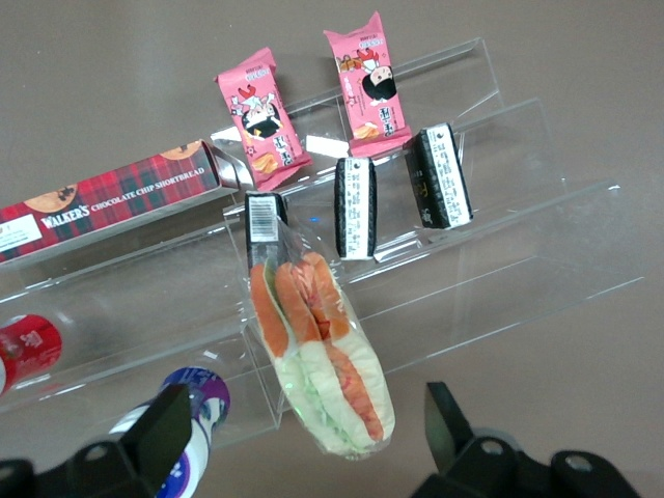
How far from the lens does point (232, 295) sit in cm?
42.5

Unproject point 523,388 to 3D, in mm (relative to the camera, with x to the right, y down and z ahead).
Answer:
(210, 156, 446)

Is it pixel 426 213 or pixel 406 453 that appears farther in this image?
pixel 406 453

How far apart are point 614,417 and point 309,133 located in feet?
1.536

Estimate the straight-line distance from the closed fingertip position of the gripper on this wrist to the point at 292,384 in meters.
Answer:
0.041

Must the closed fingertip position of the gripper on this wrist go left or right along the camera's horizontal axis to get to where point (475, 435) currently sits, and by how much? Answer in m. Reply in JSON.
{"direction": "right", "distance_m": 0.046}

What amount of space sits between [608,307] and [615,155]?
16.9 cm

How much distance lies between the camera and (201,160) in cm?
31.1

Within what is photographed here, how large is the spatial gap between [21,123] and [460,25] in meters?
0.471

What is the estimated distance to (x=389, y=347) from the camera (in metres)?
0.439

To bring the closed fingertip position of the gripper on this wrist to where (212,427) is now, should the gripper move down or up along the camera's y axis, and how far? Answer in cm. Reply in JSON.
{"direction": "down", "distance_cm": 5.4}

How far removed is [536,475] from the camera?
0.093 meters

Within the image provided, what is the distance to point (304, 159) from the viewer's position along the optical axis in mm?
371

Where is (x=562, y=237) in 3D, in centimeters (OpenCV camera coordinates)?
(24.9, -1.4, 43.6)

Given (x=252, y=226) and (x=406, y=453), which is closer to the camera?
(x=252, y=226)

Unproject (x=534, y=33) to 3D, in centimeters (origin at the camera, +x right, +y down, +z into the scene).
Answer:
(21.1, -23.0, 42.2)

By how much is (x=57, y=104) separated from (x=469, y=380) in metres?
0.530

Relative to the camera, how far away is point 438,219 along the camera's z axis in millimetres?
298

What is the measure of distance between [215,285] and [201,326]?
46mm

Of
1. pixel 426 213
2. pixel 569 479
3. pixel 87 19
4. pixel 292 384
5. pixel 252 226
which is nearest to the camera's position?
pixel 569 479

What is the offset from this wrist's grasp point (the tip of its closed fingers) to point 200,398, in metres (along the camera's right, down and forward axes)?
(-0.074, 0.038, 0.089)

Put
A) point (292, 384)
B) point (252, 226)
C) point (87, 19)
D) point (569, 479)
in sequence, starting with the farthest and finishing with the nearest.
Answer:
1. point (87, 19)
2. point (252, 226)
3. point (292, 384)
4. point (569, 479)

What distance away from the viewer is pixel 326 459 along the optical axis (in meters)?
0.444

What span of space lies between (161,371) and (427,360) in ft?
0.901

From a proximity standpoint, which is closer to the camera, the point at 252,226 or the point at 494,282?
the point at 252,226

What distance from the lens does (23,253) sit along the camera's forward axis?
31.2 centimetres

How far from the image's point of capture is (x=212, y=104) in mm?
417
